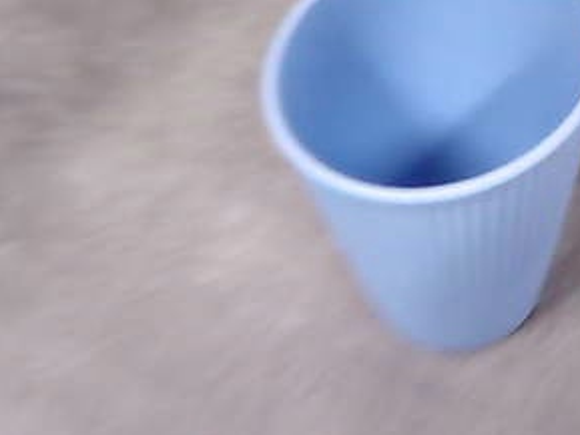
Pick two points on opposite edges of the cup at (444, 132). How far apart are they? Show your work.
Actual span ≈ 7.9 cm
Endpoints: (263, 80), (577, 171)
Span in pixels = √((577 − 263)² + (171 − 80)²) = 327 px
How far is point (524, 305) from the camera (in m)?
0.28
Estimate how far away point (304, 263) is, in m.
0.33
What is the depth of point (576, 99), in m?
0.22
